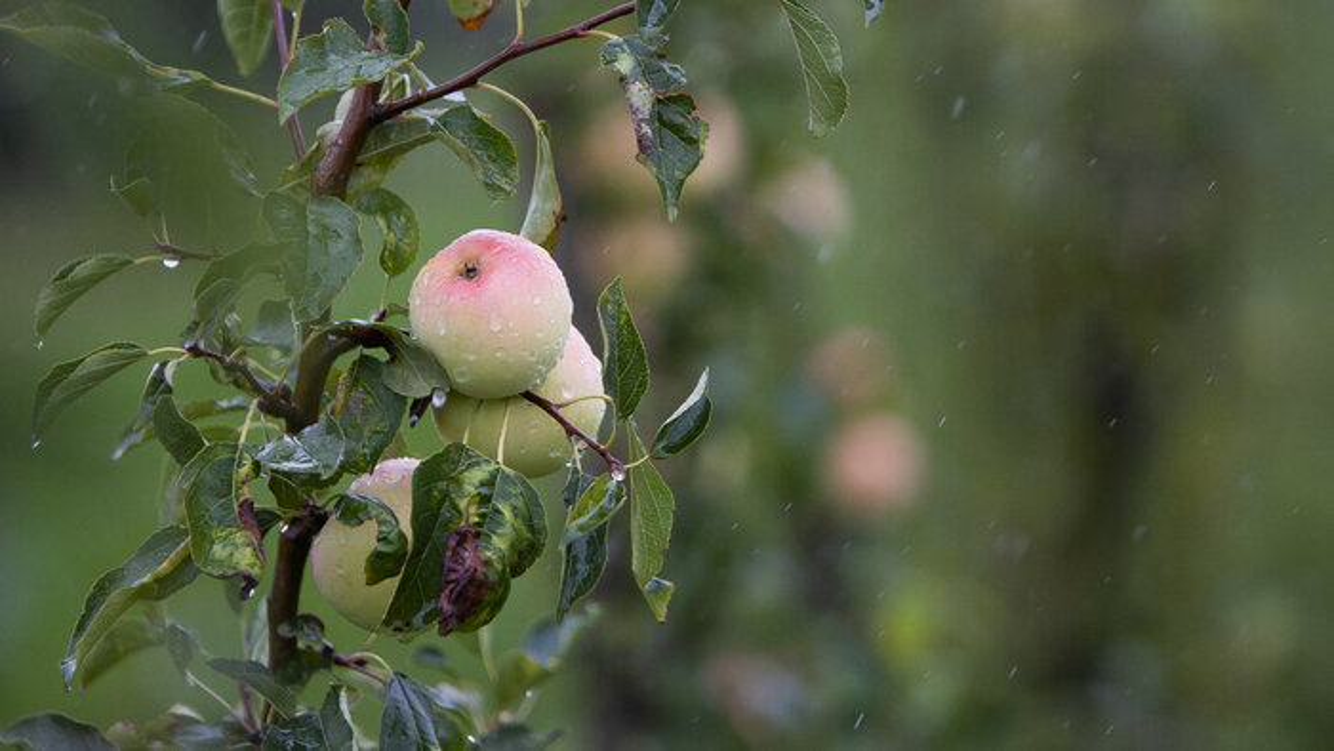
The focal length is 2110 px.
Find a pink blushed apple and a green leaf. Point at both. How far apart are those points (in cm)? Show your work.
Pink blushed apple: pixel (492, 313), depth ~ 80.0 cm
Green leaf: pixel (650, 528), depth ~ 80.2 cm
Gap across the image ~ 10.1 cm
Depth gap = 80.2 - 80.0 = 0.2 cm
Distance = sqrt(gap across the image**2 + depth gap**2) = sqrt(10.1**2 + 0.2**2) = 10.1 cm
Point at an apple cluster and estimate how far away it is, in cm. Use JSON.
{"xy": [483, 405], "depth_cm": 83.3}
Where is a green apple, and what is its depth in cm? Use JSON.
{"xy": [530, 420], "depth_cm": 83.5}
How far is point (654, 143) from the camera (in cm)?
78.1
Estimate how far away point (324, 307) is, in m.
0.783
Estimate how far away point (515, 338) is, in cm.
80.5
